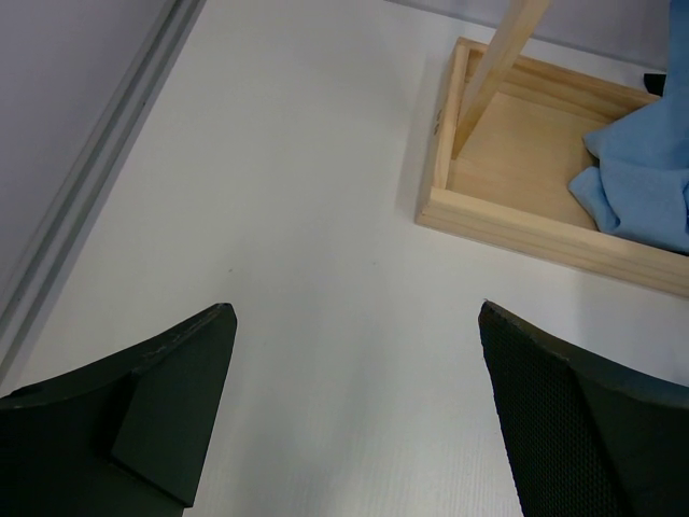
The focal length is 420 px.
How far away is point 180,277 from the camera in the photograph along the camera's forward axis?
383 millimetres

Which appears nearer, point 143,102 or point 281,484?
point 281,484

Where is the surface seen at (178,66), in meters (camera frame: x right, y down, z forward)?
(-0.200, -0.224, 0.484)

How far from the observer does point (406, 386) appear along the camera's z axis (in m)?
0.37

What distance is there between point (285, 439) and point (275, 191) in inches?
9.33

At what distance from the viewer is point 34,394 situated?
72 millimetres

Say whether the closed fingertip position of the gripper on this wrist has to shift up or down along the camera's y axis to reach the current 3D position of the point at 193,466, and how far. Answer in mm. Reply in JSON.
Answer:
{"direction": "down", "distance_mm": 38}

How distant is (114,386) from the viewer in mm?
79

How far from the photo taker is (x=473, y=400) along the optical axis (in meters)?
0.37

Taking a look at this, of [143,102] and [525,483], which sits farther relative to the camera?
[143,102]

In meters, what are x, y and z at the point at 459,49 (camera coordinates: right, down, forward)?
(0.126, -0.243, 0.484)

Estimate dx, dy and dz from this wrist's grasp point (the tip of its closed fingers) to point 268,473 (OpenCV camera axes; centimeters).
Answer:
(-6.5, 15.0, 18.0)

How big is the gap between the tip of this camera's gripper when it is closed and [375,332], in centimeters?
24.4

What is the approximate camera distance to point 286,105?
481 mm

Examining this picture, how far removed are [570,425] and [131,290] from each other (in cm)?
37.5

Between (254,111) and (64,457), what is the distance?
1.497ft

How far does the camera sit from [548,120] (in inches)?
20.65

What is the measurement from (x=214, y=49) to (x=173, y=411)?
509 millimetres

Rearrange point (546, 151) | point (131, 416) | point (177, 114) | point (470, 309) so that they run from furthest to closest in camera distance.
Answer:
point (546, 151) → point (177, 114) → point (470, 309) → point (131, 416)

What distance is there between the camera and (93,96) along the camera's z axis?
17.94 inches

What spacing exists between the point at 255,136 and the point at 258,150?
1.9 centimetres

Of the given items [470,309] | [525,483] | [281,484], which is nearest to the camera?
[525,483]

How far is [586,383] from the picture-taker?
7.9 centimetres

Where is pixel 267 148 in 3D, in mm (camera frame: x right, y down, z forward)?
(-89, -120, 453)

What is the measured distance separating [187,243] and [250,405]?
0.16 metres

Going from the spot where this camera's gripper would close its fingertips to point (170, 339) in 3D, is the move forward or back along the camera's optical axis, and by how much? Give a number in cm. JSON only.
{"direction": "back", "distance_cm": 4.1}

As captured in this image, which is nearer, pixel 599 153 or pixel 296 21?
pixel 599 153
